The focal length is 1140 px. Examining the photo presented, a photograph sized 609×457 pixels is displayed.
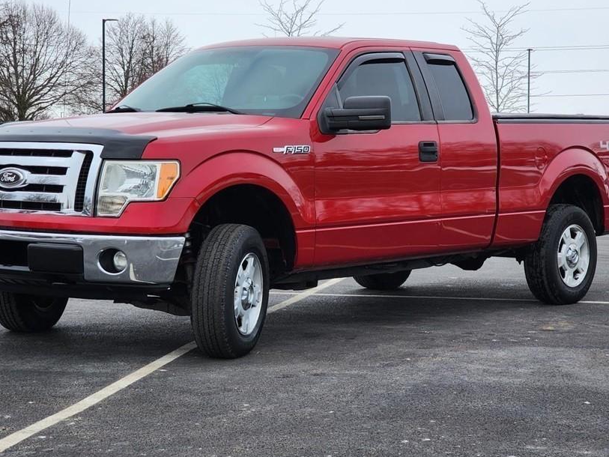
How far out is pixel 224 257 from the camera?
638 cm

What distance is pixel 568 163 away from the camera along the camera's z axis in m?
9.26

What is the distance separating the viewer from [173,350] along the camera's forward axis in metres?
7.05

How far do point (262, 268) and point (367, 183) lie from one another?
1066 mm

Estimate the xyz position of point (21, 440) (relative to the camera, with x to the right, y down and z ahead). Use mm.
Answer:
(-1178, 881, 4728)

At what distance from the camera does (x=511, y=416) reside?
17.1ft

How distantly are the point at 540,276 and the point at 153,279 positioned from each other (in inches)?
157

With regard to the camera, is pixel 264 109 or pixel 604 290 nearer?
pixel 264 109

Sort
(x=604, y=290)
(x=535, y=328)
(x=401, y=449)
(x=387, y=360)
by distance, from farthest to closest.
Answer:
(x=604, y=290), (x=535, y=328), (x=387, y=360), (x=401, y=449)

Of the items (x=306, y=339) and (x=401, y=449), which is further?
(x=306, y=339)

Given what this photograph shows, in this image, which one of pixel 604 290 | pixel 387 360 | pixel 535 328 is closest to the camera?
pixel 387 360

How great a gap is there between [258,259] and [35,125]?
155 centimetres

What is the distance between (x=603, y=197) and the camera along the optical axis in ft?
32.0

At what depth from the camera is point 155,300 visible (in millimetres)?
6559

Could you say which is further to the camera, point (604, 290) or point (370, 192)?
point (604, 290)

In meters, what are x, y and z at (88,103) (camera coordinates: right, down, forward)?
(-11.45, -6.66, 60.12)

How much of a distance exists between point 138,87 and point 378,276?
10.6ft

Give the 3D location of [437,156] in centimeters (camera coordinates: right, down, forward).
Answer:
(93, -50, 801)

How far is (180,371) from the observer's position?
631cm

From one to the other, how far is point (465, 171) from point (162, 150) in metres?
2.85

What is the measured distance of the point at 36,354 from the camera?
683cm

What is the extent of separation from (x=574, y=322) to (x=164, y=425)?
4.20 metres

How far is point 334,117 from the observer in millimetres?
7117
